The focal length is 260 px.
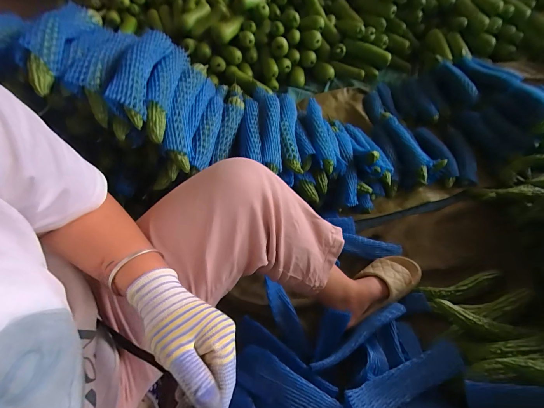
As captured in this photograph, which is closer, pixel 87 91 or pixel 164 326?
pixel 164 326

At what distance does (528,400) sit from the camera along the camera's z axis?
387 millimetres

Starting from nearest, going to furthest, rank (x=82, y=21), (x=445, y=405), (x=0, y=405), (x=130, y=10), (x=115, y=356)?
(x=0, y=405)
(x=115, y=356)
(x=445, y=405)
(x=82, y=21)
(x=130, y=10)

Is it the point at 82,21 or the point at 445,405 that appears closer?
the point at 445,405

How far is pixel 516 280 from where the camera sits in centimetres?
61.4

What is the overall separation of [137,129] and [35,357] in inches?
15.03

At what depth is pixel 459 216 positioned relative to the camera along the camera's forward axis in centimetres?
74.7

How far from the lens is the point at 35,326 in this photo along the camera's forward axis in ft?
0.646

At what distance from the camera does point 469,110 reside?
0.903 meters

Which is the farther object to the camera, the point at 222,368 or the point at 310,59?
the point at 310,59

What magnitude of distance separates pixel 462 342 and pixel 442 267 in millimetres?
189

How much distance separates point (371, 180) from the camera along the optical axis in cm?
78.6

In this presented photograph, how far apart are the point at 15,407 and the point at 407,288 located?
0.643m

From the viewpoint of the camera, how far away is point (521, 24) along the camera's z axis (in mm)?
1106

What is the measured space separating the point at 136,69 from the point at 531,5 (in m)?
1.574

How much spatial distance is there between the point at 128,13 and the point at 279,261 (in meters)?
1.525

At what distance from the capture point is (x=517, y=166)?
789mm

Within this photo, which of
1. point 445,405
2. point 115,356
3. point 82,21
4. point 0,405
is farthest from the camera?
point 82,21

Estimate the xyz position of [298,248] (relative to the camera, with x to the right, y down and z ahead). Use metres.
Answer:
(0.041, 0.071, 0.415)

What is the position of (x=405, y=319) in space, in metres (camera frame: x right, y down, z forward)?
(0.302, 0.262, 0.596)

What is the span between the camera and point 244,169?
1.180 feet

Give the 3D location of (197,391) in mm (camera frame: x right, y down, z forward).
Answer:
(-60, 150, 210)

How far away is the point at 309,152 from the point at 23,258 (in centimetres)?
57.9
